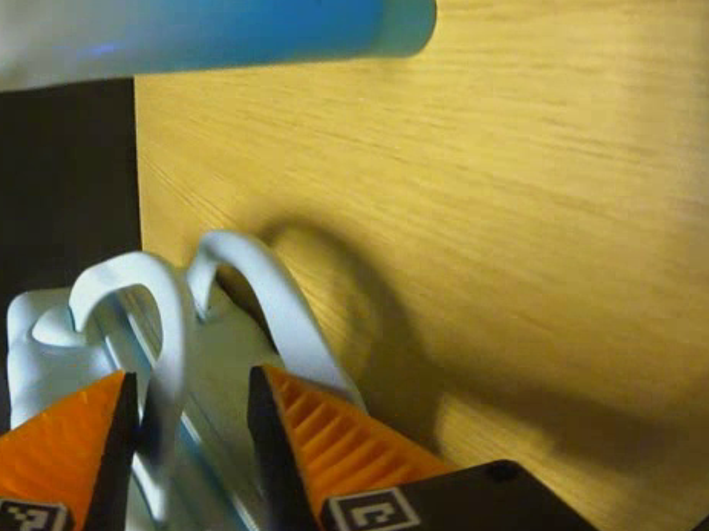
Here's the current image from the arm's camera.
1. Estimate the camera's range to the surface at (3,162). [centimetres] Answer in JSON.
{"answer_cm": 33.8}
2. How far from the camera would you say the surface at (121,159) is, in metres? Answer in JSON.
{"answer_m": 0.418}
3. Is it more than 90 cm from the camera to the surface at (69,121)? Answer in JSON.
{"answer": false}
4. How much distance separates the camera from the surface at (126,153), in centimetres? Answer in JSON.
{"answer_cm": 41.9}
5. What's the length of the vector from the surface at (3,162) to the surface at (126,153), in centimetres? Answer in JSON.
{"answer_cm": 12.1}
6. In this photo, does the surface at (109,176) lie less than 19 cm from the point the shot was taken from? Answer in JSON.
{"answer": false}
